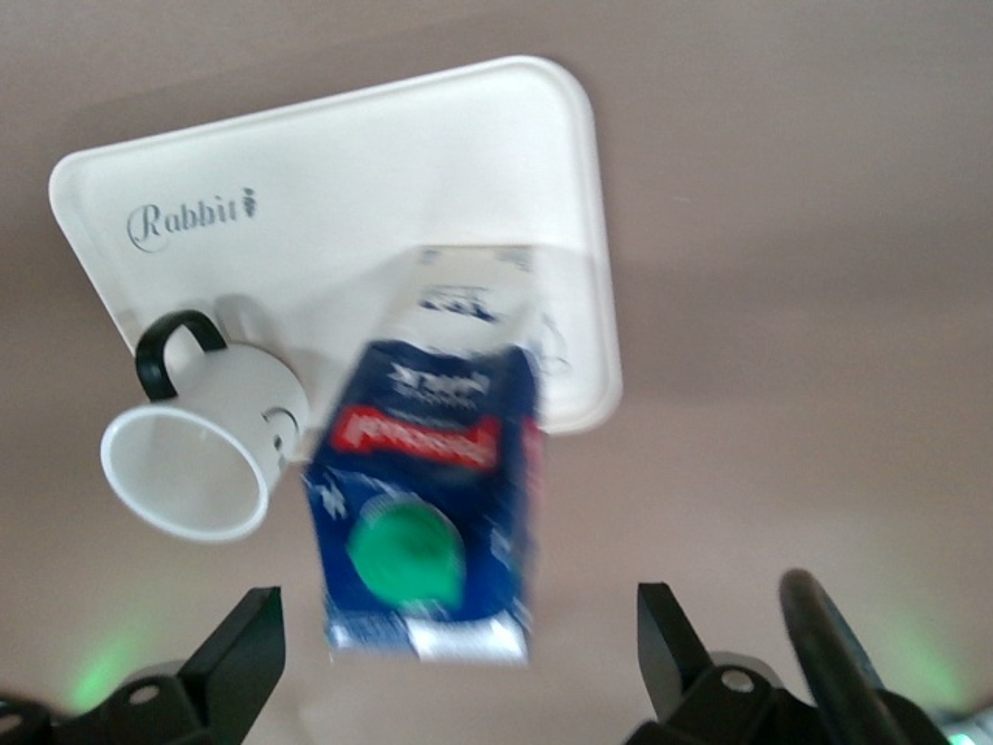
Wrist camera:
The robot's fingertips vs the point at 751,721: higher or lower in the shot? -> In the shot, the robot's fingertips appear higher than the point at 751,721.
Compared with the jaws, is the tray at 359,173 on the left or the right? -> That's left.
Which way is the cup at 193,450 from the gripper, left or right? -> Hmm, left.
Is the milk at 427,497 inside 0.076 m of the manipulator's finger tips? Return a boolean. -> true
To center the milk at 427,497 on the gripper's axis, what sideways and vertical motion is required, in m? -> It's 0.011 m left and 0.021 m up.
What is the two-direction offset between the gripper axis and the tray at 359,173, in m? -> You'd move 0.064 m left and 0.149 m up.
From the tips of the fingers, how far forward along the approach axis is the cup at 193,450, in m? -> 0.198 m in the pointing direction.
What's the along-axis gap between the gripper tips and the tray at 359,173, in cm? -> It's 17.9 cm.
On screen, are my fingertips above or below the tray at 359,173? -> The fingertips appear below the tray at 359,173 in the 2D image.
